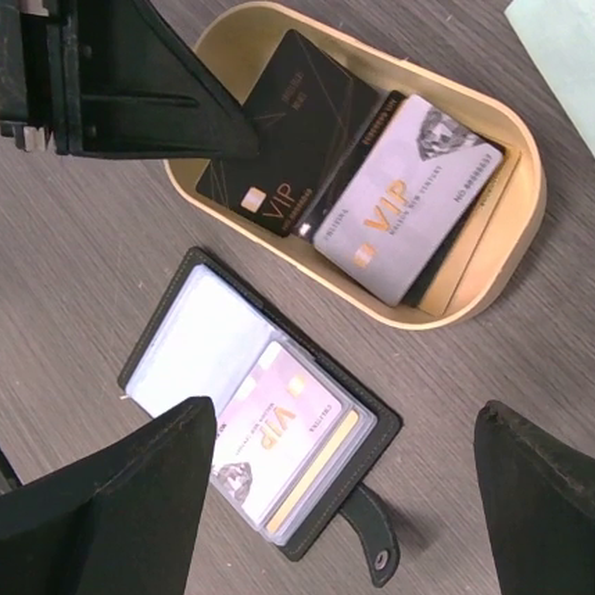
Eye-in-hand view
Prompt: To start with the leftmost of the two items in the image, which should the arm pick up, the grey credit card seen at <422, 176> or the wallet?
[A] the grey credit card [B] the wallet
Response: [B]

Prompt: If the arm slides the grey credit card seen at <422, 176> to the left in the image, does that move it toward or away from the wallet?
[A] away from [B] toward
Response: [B]

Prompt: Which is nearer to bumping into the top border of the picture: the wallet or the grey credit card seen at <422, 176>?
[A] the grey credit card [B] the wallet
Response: [A]

